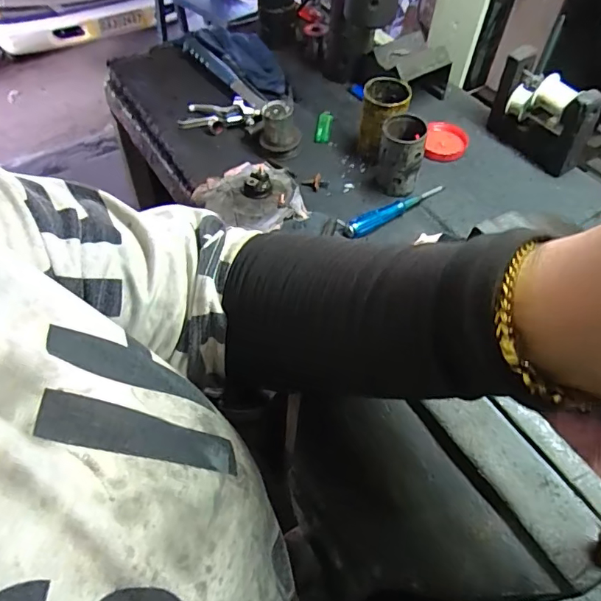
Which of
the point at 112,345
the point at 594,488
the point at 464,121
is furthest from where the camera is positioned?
the point at 464,121

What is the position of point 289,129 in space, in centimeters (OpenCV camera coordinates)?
(-1.9, -29.0, 81.4)

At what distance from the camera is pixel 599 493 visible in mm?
237

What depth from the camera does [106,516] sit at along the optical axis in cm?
16.8

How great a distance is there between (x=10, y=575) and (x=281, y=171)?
738 mm

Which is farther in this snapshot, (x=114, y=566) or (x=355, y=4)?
(x=355, y=4)

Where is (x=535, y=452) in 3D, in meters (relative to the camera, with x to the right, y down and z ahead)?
(0.124, 0.080, 0.253)

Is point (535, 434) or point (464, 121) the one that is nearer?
point (535, 434)

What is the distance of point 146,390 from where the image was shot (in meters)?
0.211

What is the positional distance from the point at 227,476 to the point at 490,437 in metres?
0.141

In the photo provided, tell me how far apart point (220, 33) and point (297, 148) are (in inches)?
17.39

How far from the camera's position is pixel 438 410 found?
0.265 meters

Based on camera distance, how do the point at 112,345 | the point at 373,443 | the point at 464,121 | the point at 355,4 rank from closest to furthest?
the point at 112,345
the point at 373,443
the point at 355,4
the point at 464,121

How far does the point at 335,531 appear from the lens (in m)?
0.315

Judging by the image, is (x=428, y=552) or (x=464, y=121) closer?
(x=428, y=552)

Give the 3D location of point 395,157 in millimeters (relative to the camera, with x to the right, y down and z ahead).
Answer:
(142, -215, 719)

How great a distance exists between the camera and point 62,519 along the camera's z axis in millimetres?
159

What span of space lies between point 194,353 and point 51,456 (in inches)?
4.15

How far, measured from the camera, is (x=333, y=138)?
2.917 feet

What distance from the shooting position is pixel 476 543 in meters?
0.241

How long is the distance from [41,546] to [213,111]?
2.844 feet

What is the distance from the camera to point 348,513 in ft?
0.958

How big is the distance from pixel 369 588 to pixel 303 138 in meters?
0.758
